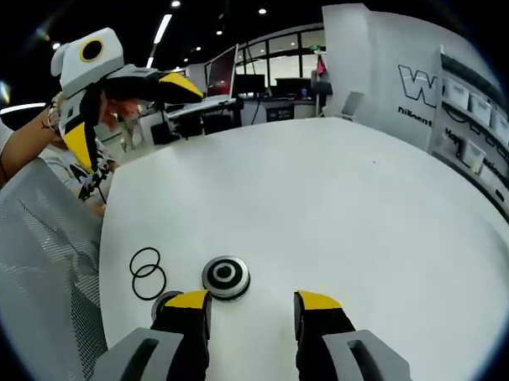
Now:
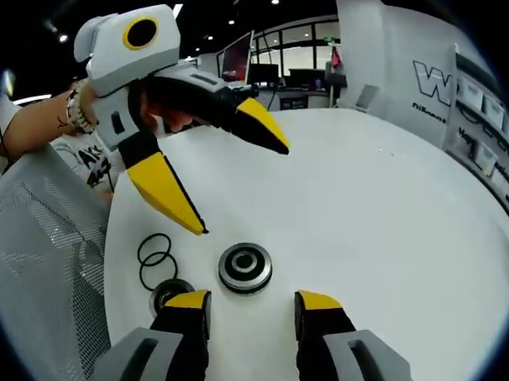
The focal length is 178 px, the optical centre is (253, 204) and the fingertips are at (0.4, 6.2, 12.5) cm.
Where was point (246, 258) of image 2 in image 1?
[225, 269]
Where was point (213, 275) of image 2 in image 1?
[199, 284]
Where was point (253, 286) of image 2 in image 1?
[233, 294]
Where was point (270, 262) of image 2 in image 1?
[247, 272]
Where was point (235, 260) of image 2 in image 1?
[216, 271]
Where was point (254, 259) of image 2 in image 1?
[232, 270]
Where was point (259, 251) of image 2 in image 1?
[237, 263]
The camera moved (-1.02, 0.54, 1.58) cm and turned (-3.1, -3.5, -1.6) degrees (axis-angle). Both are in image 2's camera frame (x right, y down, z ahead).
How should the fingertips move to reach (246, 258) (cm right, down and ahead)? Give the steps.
Match in image 1: (225, 269)
Lens distortion: too large to triangulate
Depth by eye ~ 13.5 cm
Right of the camera = (x - centre x) * depth / focal length = (246 - 253) * 13.5 / 178 = -0.5 cm
Down from the camera = (y - centre y) * depth / focal length = (258 - 204) * 13.5 / 178 = 4.1 cm
Offset = (right, down, depth) - fingertips = (-0.5, 4.1, 13.5) - (0.4, 6.2, 12.5) = (-0.9, -2.1, 1.0) cm
Would the fingertips close on that exact spot? no
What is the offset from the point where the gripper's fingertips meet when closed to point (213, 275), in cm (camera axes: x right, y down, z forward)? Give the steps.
Match in image 1: (199, 284)
Lens distortion: too large to triangulate
Depth by eye ~ 14.4 cm
Right of the camera ~ -3.4 cm
Down from the camera ~ 6.2 cm
Offset = (right, down, depth) - fingertips = (-3.4, 6.2, 14.4) - (0.4, 6.2, 12.5) = (-3.8, 0.0, 1.9) cm
Would the fingertips close on that exact spot? no
